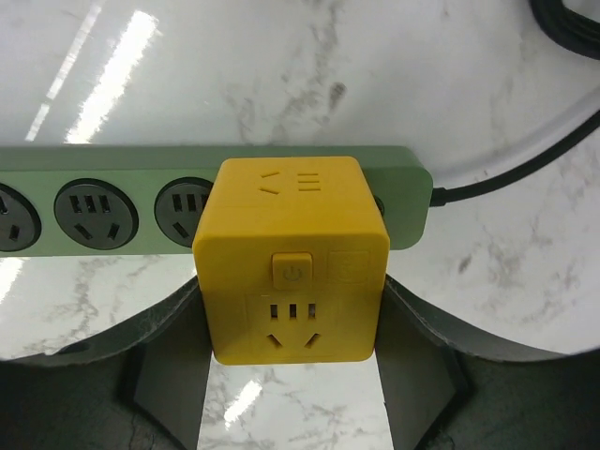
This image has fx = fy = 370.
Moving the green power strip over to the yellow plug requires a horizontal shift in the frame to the right.
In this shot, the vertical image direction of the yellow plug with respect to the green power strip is down.
